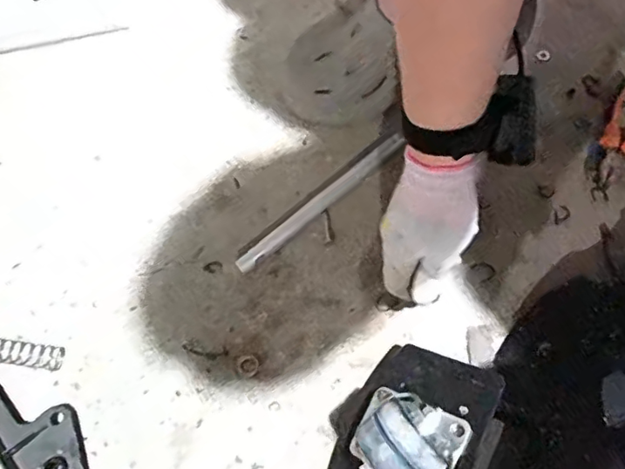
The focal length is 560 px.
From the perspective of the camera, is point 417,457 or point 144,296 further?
point 144,296

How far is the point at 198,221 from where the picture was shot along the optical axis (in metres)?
0.636

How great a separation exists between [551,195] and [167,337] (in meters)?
0.446

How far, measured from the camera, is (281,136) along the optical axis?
0.692 meters

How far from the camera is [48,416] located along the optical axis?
54.8cm

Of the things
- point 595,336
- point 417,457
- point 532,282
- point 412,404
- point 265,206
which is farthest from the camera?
point 265,206

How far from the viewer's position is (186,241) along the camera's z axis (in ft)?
2.061

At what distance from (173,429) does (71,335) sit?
15.3 centimetres

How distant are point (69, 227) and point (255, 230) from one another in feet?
0.718

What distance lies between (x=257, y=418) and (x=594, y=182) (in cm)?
44.0

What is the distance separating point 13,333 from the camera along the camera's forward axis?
60.3 centimetres

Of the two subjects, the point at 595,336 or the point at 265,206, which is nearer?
the point at 595,336

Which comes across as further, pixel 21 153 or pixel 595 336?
pixel 21 153

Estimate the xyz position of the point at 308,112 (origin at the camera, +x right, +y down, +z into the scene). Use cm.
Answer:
(-0.5, -14.1, 64.7)

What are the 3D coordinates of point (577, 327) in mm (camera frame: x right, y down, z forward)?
(259, 91, 531)

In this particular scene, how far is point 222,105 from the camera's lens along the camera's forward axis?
2.399 feet

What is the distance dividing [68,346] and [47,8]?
0.485 metres

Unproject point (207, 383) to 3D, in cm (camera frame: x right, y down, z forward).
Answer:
(-10.6, 15.0, 56.9)

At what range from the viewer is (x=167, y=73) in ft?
2.476

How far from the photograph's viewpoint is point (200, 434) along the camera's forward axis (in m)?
0.552

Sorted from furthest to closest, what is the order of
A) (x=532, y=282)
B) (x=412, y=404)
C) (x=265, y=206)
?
1. (x=265, y=206)
2. (x=532, y=282)
3. (x=412, y=404)

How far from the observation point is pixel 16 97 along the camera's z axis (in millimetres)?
730

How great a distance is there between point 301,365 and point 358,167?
23.2 centimetres
